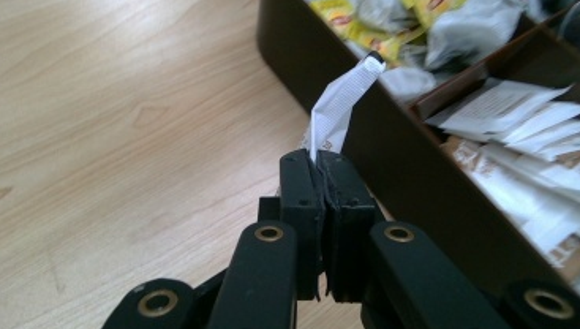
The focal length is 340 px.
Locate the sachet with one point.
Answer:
(338, 105)

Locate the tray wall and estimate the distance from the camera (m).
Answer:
(320,59), 0.172 m

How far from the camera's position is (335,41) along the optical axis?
0.156 metres

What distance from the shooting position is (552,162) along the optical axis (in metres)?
0.173

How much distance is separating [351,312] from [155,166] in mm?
123

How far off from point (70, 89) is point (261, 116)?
0.110m

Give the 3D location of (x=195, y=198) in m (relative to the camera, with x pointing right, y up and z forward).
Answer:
(-0.049, -0.017, 0.176)

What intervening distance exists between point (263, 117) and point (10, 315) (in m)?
0.150

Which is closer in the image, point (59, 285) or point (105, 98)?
point (59, 285)

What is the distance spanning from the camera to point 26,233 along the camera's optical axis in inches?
6.14

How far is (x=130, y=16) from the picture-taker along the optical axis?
221mm

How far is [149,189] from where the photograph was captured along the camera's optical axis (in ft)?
0.571

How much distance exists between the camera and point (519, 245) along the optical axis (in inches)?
5.03

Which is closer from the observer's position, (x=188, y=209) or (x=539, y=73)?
(x=188, y=209)

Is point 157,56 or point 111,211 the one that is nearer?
point 111,211

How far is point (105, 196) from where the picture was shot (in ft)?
0.554

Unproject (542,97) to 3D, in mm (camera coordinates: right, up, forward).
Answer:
(143, 38, 194)

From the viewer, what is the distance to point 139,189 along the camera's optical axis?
173mm

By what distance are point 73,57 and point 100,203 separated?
9.7 centimetres
